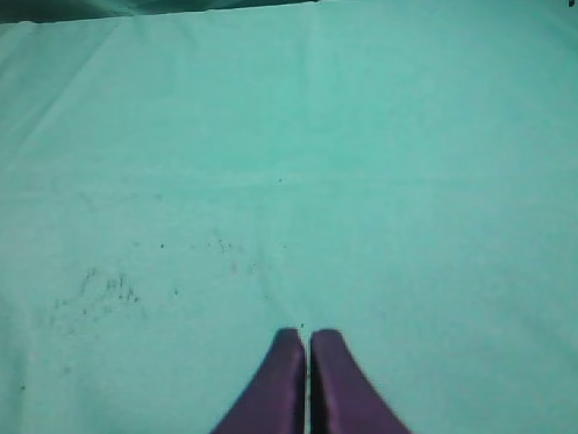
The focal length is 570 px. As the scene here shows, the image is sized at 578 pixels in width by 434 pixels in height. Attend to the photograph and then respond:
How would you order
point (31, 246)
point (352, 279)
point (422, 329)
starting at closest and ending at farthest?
point (422, 329) < point (352, 279) < point (31, 246)

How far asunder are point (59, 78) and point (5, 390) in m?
0.37

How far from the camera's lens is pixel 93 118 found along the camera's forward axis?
0.51m

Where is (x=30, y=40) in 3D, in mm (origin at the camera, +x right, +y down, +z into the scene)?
(-298, -205, 670)

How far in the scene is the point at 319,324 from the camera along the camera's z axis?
11.83 inches

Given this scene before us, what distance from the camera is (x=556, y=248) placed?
31.9 cm

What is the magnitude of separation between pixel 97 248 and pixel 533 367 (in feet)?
0.86

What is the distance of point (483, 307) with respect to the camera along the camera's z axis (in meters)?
0.29

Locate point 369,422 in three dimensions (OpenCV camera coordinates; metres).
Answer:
(0.011, 0.029, 0.080)

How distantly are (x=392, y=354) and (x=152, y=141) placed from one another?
276 mm

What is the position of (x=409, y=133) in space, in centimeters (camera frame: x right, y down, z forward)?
(9.1, -6.3, 42.5)

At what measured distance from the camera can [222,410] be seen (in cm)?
27.0

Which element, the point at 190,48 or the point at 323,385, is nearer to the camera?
the point at 323,385

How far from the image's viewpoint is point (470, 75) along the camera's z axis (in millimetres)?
480

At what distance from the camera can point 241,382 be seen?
0.28 m

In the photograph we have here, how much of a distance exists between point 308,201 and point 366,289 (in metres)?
0.09

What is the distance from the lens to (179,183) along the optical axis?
41.4 cm

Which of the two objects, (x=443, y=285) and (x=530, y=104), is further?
(x=530, y=104)

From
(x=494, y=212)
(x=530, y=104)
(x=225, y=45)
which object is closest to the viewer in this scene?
(x=494, y=212)

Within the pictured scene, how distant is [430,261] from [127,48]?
1.448 ft

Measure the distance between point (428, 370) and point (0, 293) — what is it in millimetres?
252

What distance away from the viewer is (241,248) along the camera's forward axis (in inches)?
13.90

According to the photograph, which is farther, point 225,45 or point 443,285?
point 225,45
